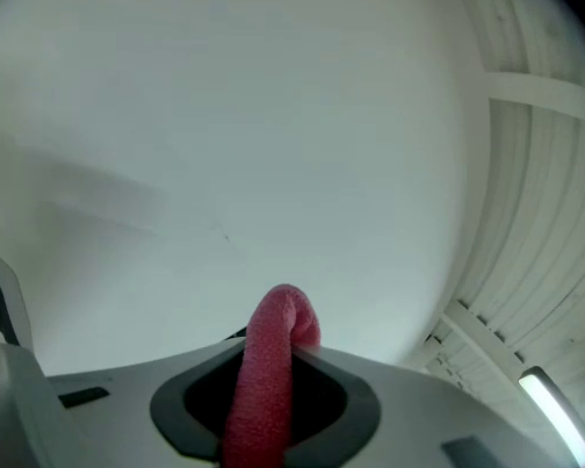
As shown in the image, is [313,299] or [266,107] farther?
[313,299]

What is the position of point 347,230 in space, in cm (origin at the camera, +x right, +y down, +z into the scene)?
(10.0, -0.7, 31.8)

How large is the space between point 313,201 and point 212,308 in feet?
0.80

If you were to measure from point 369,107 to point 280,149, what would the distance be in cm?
16.7

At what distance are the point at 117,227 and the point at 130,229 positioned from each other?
0.02 meters

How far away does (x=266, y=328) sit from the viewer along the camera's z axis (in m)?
0.09

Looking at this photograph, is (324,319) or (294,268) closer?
(294,268)

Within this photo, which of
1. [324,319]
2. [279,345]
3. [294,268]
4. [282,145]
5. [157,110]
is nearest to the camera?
[279,345]

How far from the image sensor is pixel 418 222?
42.0cm

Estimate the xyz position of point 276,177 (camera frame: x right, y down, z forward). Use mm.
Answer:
(-19, -75, 226)

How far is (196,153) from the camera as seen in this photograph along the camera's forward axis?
6.83 inches

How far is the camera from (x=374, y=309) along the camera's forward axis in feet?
1.73

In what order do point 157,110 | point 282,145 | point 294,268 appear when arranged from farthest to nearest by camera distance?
point 294,268, point 282,145, point 157,110

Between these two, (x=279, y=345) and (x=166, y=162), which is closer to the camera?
(x=279, y=345)

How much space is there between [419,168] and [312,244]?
29.7 centimetres

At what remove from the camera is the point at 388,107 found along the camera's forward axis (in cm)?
25.4

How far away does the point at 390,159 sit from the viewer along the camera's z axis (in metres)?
0.30

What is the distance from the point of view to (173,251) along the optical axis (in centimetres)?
20.0

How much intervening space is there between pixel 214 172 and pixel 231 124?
0.06 metres

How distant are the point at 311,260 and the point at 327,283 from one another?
84 millimetres

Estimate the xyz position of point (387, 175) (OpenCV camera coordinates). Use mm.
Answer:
(175, -108, 308)

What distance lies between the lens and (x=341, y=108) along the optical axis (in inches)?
8.86

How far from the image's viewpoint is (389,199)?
13.18 inches
